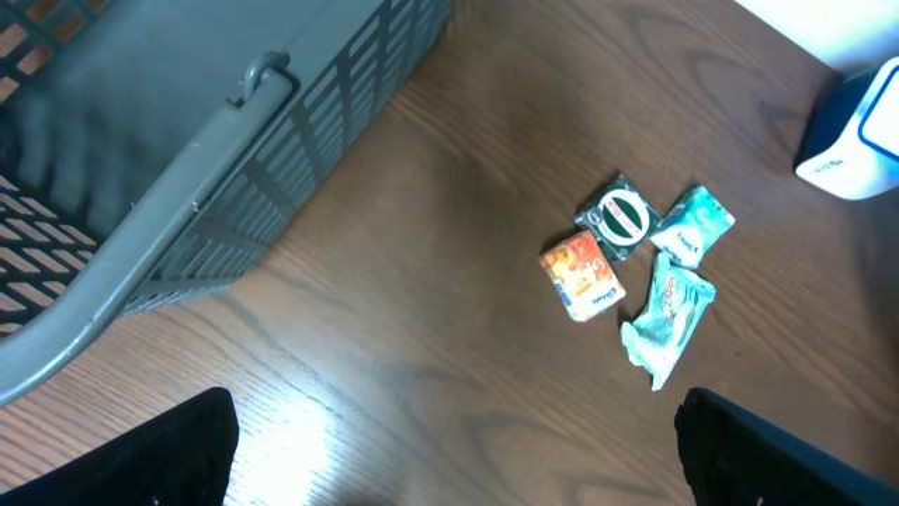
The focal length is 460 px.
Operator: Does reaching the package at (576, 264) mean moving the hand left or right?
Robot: Right!
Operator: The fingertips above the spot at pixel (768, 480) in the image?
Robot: Yes.
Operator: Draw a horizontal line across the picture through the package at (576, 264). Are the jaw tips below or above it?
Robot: The jaw tips appear below the package at (576, 264) in the picture.
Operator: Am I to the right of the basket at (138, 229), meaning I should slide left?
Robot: yes
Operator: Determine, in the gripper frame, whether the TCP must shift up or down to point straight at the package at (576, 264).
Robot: Shift down.
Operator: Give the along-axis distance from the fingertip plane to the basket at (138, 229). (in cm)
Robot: Close to 6.3 centimeters.
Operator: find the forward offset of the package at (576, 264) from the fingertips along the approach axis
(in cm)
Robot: Roughly 31.1 centimeters.
